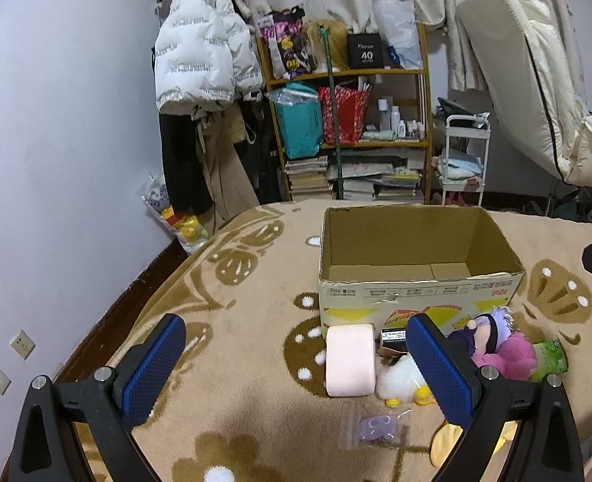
Prompt: Farther one, the spot at <448, 436> or the spot at <511, 251>?
Response: the spot at <511, 251>

Prompt: Farther one, the spot at <409, 259> or the pink roll seen at <349, 360>?
Response: the spot at <409, 259>

Prompt: Farther one, the spot at <421, 289> or the spot at <418, 254>?
Response: the spot at <418, 254>

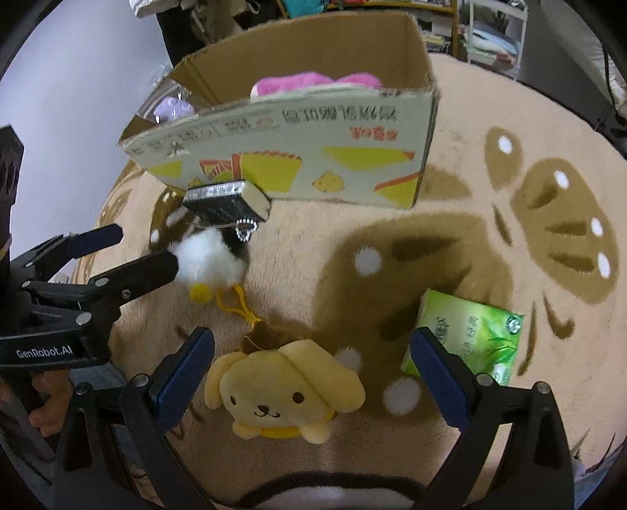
Prompt: Farther one, the white plush seen at <212, 259> or the green tissue pack seen at <470, 334>?
Response: the white plush

Prompt: Farther one, the spot at <260, 299> or the box seen at <294, 130>?
Response: the spot at <260, 299>

Prompt: Farther one, the spot at <355, 281> or the yellow dog plush seen at <282, 388>?
Response: the spot at <355, 281>

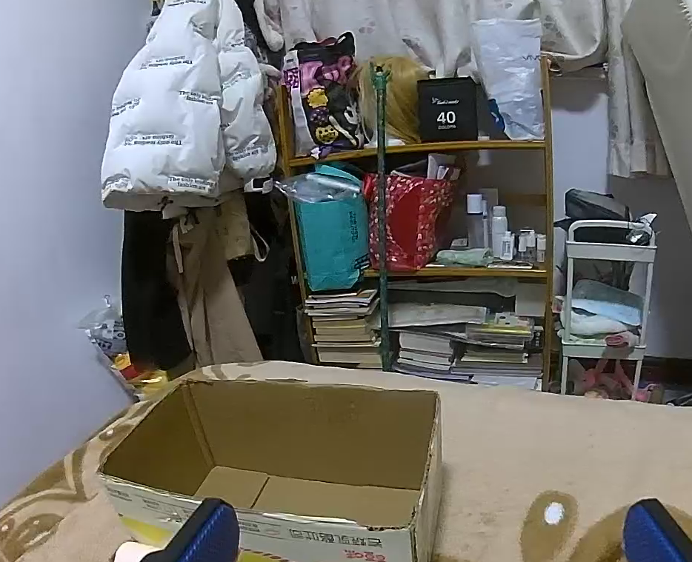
Prompt: Farther one, the spot at <458, 15> or the spot at <338, 506>?
Response: the spot at <458, 15>

Prompt: Farther one, the spot at <152, 104> or the spot at <499, 318>?
Response: the spot at <499, 318>

